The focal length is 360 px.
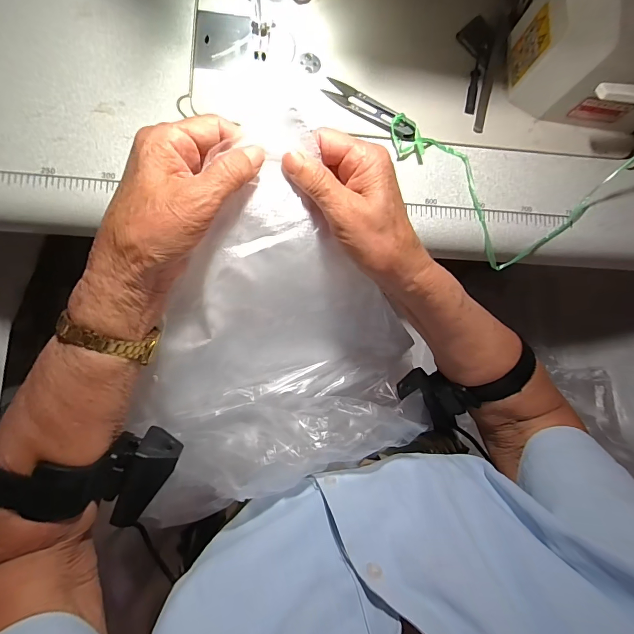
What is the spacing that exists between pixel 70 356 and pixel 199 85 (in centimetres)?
27.9

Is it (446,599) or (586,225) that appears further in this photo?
(586,225)

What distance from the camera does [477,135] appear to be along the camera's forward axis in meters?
0.364

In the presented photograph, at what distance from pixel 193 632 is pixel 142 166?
252 millimetres

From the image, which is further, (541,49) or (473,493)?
(541,49)

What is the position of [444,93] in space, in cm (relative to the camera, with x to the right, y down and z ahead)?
(13.1, -22.9, 36.6)

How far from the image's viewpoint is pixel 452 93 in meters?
0.366

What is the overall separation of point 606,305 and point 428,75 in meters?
0.549

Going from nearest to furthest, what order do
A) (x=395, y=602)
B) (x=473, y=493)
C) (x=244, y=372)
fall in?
(x=395, y=602) < (x=473, y=493) < (x=244, y=372)

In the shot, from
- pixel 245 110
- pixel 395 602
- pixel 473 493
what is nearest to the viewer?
pixel 395 602

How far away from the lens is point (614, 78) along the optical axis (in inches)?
11.82

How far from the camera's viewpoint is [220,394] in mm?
306

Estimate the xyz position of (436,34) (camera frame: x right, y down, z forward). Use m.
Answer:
(0.123, -0.292, 0.371)

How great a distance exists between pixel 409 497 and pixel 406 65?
407mm

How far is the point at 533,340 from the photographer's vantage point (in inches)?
25.32

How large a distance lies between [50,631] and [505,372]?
13.02 inches

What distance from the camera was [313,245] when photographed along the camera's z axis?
10.49 inches

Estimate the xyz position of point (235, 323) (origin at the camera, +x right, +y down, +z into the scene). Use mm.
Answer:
(-64, 5, 281)

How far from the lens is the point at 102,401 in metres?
0.218

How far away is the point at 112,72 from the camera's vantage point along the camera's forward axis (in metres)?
0.330

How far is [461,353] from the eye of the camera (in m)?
0.294

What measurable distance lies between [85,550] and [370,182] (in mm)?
314

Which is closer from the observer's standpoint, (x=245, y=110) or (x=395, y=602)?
(x=395, y=602)
